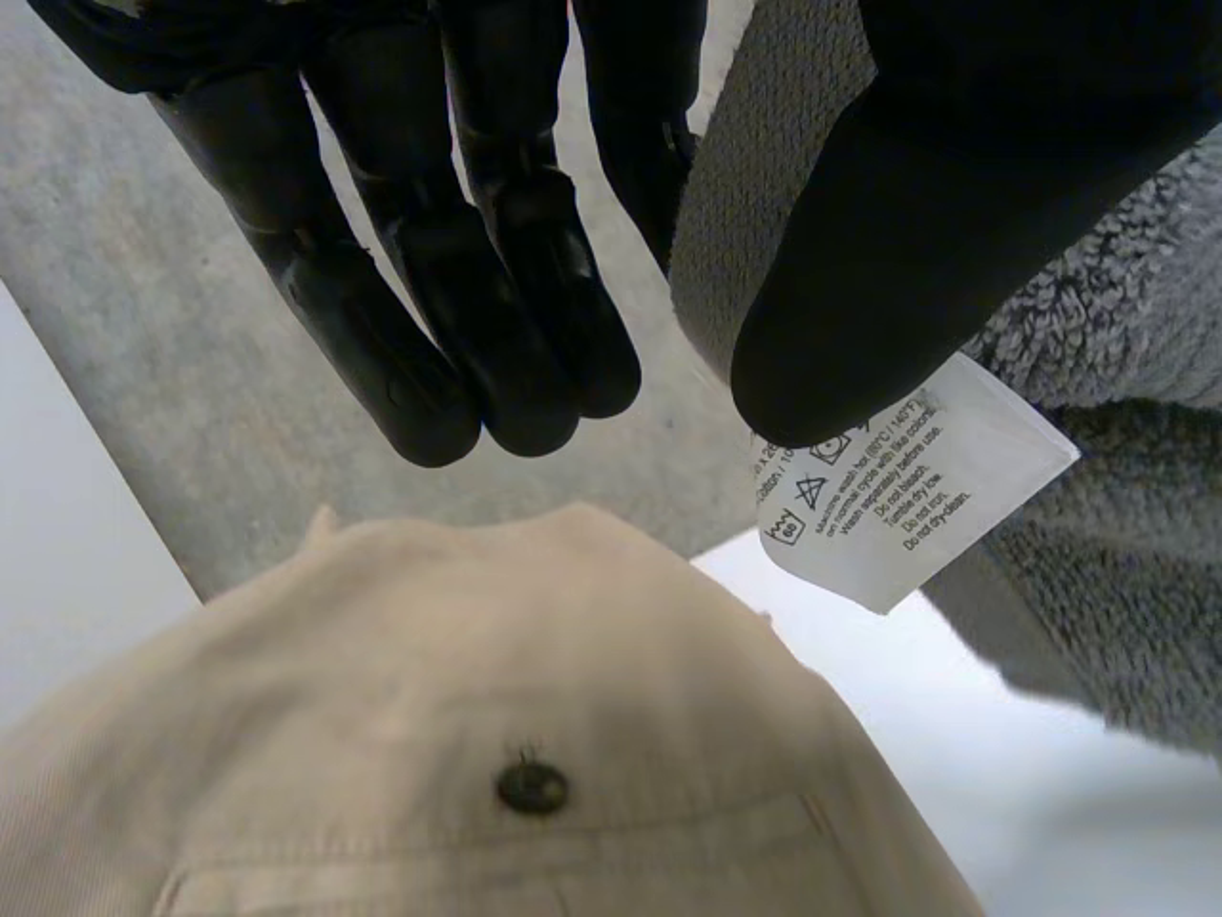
Can you estimate how far the dark button @ (531, 784) is from the beige cloth @ (476, 746)?
Options: 0.019 metres | 0.033 metres
0.019 metres
Width across the dark button, please. [m]
0.015 metres
